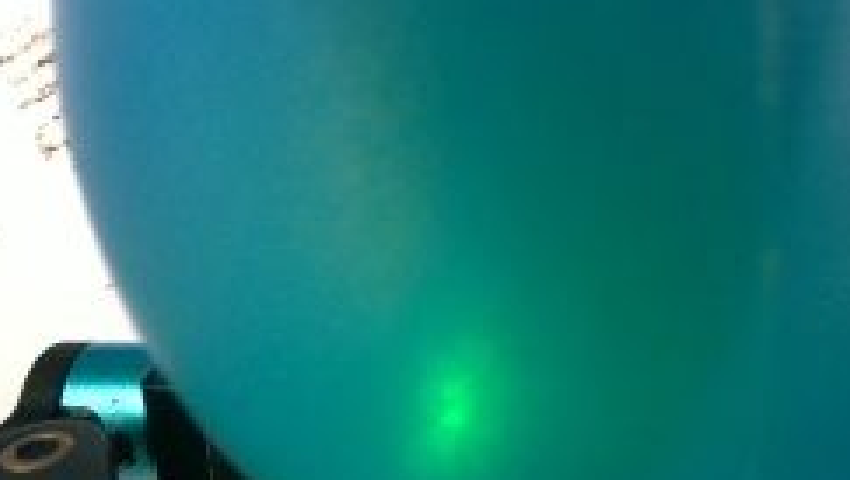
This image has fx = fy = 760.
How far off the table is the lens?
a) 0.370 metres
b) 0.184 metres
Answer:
b
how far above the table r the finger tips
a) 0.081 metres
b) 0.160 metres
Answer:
a
